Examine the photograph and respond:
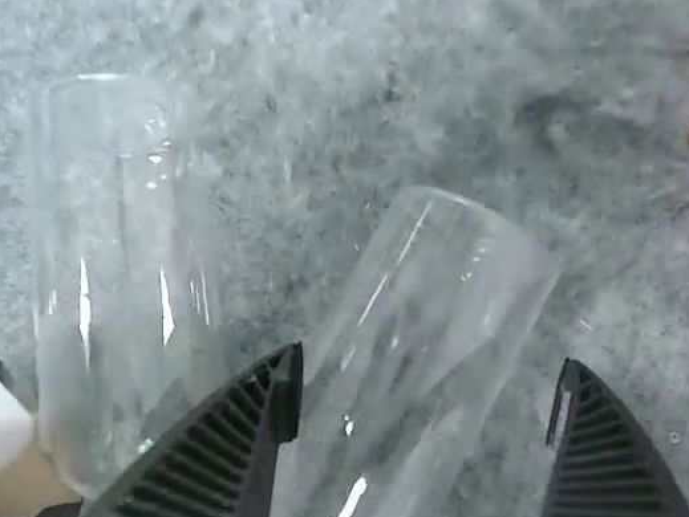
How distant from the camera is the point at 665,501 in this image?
8.9 centimetres

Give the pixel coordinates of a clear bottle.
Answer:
(424, 325)

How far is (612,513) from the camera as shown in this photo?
88 millimetres

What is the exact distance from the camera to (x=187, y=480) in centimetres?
9.5

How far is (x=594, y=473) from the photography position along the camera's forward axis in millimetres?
96

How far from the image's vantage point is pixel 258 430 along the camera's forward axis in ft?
0.36

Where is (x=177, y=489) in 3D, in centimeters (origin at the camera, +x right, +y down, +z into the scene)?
(-2.6, 3.6, 9.3)

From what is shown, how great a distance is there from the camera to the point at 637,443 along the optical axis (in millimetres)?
103

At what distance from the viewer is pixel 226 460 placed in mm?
101

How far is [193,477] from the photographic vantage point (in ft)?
0.31
